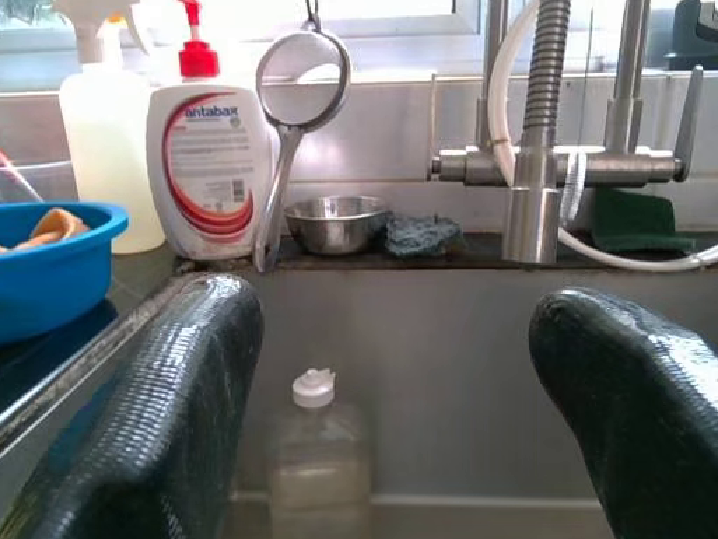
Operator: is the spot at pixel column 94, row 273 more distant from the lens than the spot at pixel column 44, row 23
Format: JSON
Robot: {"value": false}
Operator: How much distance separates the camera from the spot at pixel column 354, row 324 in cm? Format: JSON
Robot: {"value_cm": 44.2}
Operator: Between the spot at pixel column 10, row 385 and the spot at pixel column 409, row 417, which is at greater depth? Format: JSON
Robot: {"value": "spot at pixel column 409, row 417"}
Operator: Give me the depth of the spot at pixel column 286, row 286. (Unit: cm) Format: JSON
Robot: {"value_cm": 43.5}
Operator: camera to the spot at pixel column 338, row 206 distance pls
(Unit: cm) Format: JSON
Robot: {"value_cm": 46.0}
